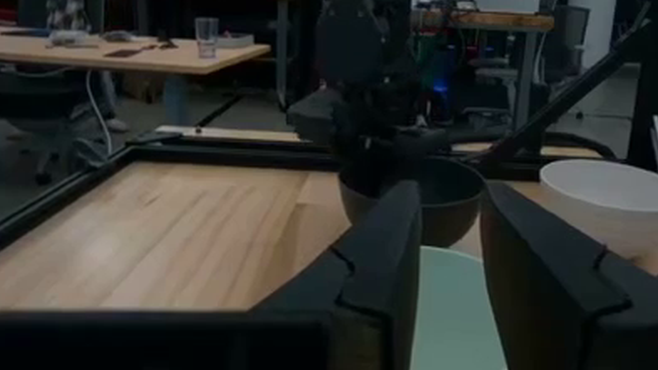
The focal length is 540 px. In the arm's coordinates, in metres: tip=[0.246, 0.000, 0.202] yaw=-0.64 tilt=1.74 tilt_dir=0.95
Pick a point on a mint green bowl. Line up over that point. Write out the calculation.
Mint green bowl: pixel (467, 345)
Where the gripper would land: below the image
Gap right in the image ~ 0.042 m
Gap up in the image ~ 0.238 m
Image right, in the arm's axes = (cos(yaw), sin(yaw)) = (cos(-0.64), sin(-0.64)) = (0.802, -0.597)
Image up, in the arm's axes = (-sin(yaw), cos(yaw)) = (0.597, 0.802)
Move = gap right * image right + gap up * image up = 0.042 * (0.802, -0.597) + 0.238 * (0.597, 0.802) = (0.176, 0.166) m
New position = tip + move = (0.246, 0.000) + (0.176, 0.166) = (0.422, 0.166) m
Length of the move = sqrt(0.176**2 + 0.166**2) = 0.242 m
Lined up to begin with (within 0.02 m)? 0.242 >= 0.02, so no
